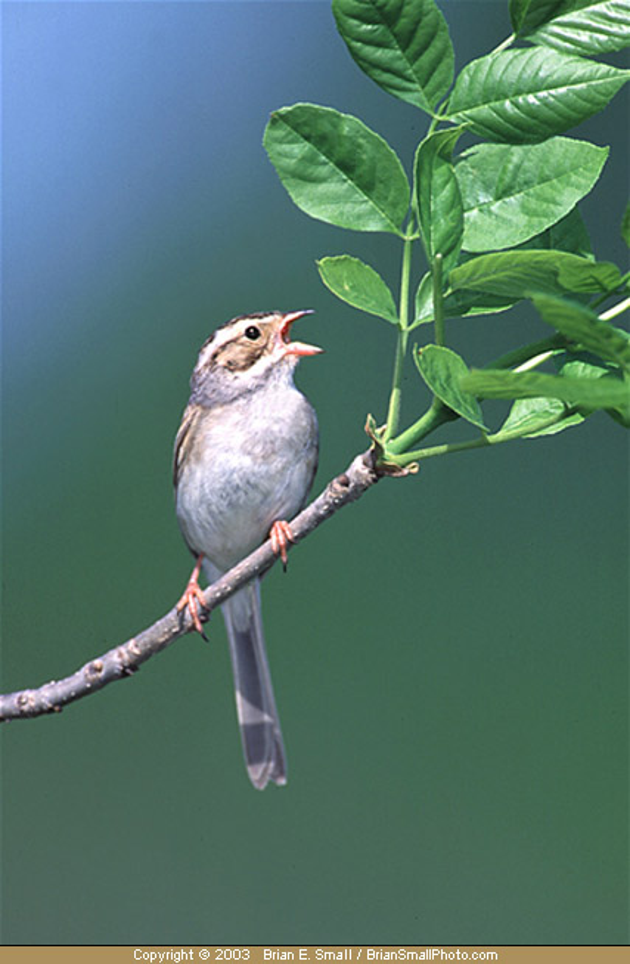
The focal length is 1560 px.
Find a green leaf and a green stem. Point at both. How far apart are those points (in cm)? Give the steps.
Green leaf: pixel (533, 273), depth ~ 40.5 cm
Green stem: pixel (400, 343), depth ~ 44.0 cm
Offset across the image ~ 3.6 cm
Depth offset = 44.0 - 40.5 = 3.5 cm
Total distance = sqrt(offset across the image**2 + depth offset**2) = sqrt(3.6**2 + 3.5**2) = 5.0 cm
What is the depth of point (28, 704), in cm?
55.5
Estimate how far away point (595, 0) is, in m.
0.418
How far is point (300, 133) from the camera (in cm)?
42.6
